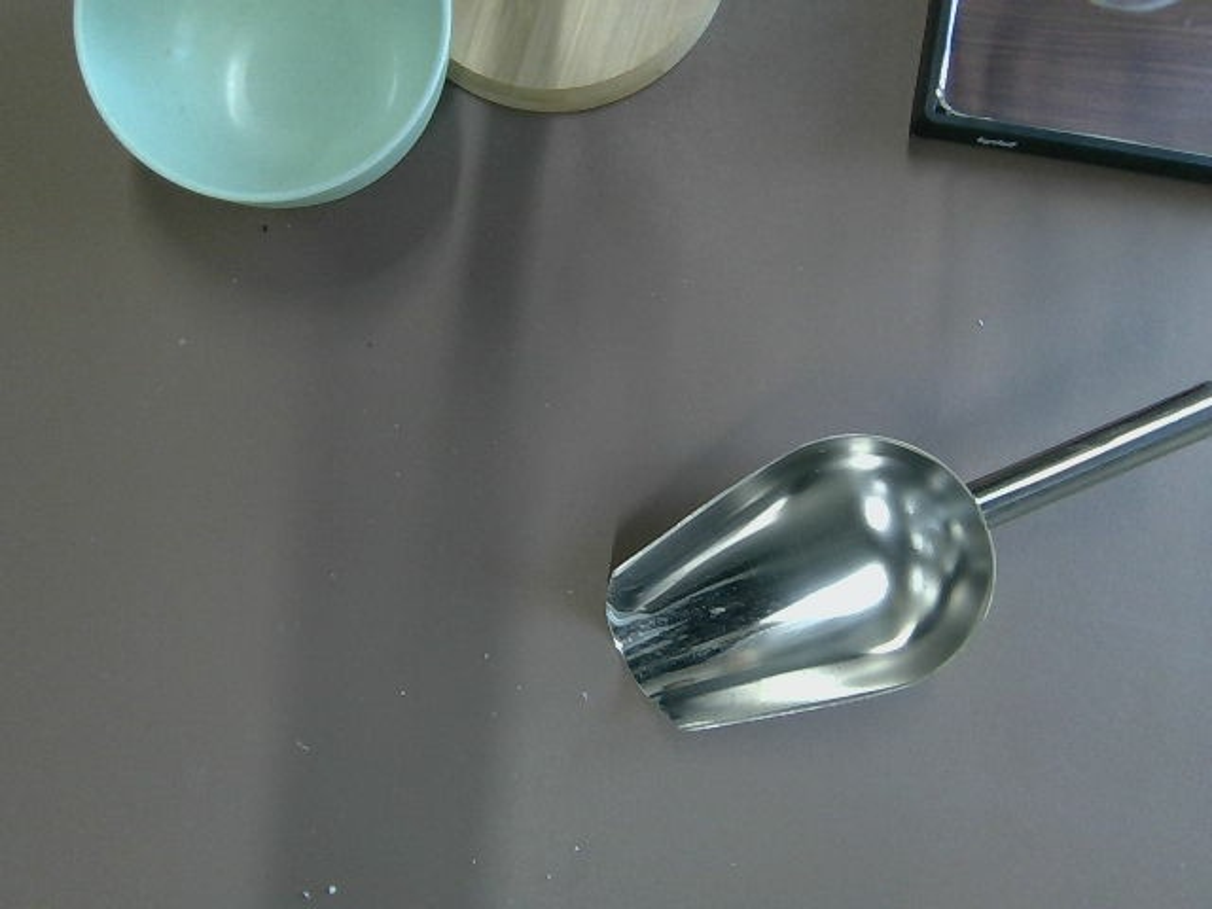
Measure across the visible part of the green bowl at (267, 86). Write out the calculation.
Physical size ~ 12.1 cm
Edge pixels: (93, 104), (436, 104)
Size in the image = 436 - 93 = 343 px
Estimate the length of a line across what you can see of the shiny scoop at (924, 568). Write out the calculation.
Physical size ~ 8.6 cm
Edge pixels: (894, 439), (946, 659)
Size in the image = sqrt((946 - 894)**2 + (659 - 439)**2) = 226 px
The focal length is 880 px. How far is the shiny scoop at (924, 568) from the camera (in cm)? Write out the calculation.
Depth = focal length * physical size / size in the image = 880 * 8.6 / 226 = 33.5 cm
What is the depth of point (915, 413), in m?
0.36
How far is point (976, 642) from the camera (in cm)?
36.3
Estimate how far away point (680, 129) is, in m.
0.36
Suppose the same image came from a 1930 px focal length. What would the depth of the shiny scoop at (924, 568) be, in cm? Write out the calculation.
Depth = focal length * physical size / size in the image = 1930 * 8.6 / 226 = 73.4 cm
